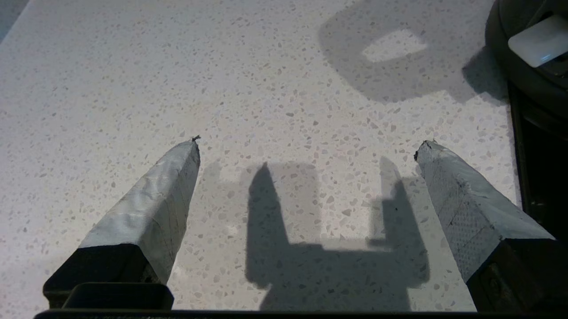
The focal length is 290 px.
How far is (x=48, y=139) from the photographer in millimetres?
235

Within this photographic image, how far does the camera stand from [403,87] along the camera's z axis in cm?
18.9

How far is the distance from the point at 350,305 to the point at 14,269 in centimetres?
22.2

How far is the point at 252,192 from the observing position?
181 millimetres

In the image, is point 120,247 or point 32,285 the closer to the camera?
point 120,247

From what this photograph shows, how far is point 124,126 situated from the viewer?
0.224 metres

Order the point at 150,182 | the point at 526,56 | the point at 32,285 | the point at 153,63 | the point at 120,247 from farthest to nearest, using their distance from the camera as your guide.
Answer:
the point at 153,63 → the point at 32,285 → the point at 526,56 → the point at 150,182 → the point at 120,247

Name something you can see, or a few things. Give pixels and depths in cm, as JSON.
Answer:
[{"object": "bare white speckled counter", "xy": [177, 66], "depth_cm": 23.8}]

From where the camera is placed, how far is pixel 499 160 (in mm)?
159

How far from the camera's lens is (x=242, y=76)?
0.719ft

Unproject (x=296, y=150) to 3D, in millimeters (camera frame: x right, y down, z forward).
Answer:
(7, -9, 186)

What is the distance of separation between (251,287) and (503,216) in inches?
4.87

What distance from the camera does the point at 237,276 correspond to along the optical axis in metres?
0.164

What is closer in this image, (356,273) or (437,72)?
(356,273)

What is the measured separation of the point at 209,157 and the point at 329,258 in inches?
4.03

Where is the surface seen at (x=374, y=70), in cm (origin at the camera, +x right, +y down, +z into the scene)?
(6.1, -6.5, 19.8)

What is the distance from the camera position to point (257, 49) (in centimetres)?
22.7

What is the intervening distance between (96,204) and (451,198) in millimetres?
217
